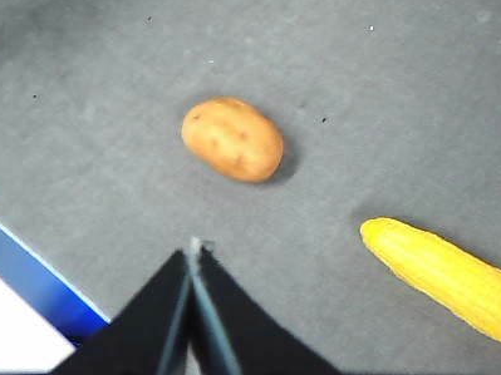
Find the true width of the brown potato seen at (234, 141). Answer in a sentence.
The span of the brown potato seen at (234, 141) from edge to edge is 6.1 centimeters.
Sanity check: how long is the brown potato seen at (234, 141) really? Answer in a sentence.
From one end to the other, the brown potato seen at (234, 141) is roughly 9.0 centimeters.
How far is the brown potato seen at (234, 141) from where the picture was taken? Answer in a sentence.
The estimated depth of the brown potato seen at (234, 141) from the camera is 45.9 centimeters.
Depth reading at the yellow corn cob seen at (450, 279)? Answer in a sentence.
From the viewpoint of this photo, the yellow corn cob seen at (450, 279) is 40.1 centimeters away.
